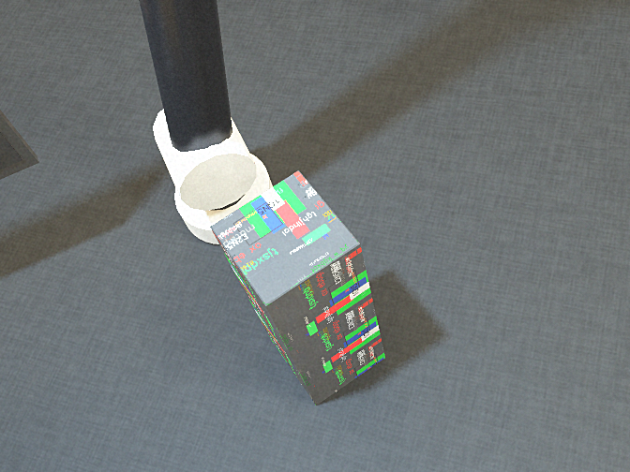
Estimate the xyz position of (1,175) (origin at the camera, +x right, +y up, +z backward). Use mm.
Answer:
(-263, 51, -632)

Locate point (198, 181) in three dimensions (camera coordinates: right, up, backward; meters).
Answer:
(-0.100, 0.047, -0.650)

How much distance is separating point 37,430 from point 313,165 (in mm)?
360

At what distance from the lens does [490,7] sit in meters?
0.838

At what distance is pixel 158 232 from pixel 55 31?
34.8cm

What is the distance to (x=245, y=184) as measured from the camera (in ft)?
2.235

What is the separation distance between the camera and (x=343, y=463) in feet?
2.019

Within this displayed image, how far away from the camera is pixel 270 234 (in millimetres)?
497

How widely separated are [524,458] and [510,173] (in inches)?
10.53

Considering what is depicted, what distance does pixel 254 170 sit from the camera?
671 mm

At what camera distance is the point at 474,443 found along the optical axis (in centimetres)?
60.7

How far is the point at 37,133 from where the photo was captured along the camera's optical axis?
0.853 meters

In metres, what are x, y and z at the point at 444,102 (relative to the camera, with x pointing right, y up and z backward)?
(0.133, 0.137, -0.782)

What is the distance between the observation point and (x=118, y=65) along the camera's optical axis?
2.910 feet

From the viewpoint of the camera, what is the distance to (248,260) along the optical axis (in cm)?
49.0
